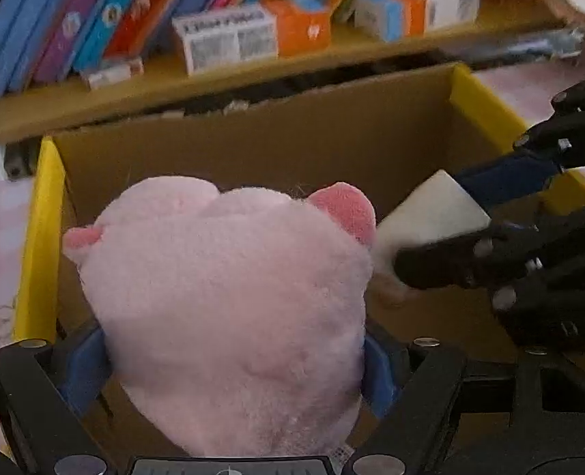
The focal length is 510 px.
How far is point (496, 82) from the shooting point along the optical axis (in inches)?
19.71

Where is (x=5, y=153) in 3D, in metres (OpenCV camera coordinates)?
(-0.263, -0.075, 0.410)

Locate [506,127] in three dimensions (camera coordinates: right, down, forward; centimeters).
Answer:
(11.2, -5.4, 24.4)

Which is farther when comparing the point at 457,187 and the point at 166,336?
the point at 457,187

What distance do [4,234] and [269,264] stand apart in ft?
1.054

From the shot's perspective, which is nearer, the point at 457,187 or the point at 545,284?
the point at 545,284

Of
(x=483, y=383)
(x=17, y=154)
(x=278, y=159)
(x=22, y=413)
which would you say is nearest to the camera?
(x=22, y=413)

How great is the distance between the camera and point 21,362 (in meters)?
0.086

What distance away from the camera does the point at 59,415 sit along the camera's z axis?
7.1 cm

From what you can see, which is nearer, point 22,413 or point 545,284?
point 22,413

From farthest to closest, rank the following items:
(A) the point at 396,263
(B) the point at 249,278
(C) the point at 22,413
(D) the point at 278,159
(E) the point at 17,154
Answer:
(E) the point at 17,154
(D) the point at 278,159
(A) the point at 396,263
(B) the point at 249,278
(C) the point at 22,413

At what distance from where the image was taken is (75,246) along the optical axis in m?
0.135

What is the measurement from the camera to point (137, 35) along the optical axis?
1.428 ft

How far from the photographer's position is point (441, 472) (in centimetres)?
6.2

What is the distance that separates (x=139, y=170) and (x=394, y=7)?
336 mm

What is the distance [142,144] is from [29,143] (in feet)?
0.801

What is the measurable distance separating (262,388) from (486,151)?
20.9cm

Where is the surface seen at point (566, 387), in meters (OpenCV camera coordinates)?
(0.053, 0.029, 0.084)

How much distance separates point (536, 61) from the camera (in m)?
0.540

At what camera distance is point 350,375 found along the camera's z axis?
114 mm

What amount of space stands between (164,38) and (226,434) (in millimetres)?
429

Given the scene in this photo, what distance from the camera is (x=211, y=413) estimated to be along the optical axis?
0.359 ft

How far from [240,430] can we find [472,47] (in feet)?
1.825
